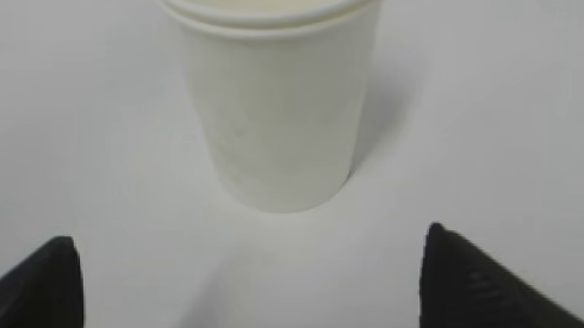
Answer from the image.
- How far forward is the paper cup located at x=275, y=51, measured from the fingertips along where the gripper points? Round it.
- 6 centimetres.
